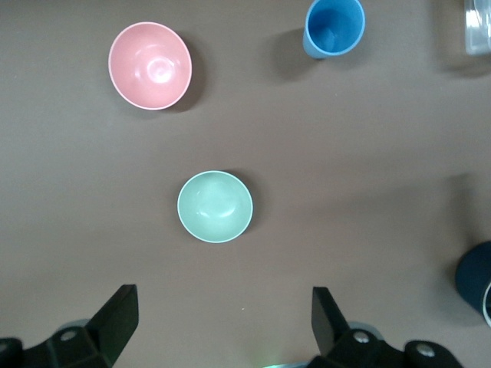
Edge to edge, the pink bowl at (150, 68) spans 13 cm.
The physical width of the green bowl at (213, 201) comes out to 14 cm.
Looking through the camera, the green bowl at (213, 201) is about 58 cm away.
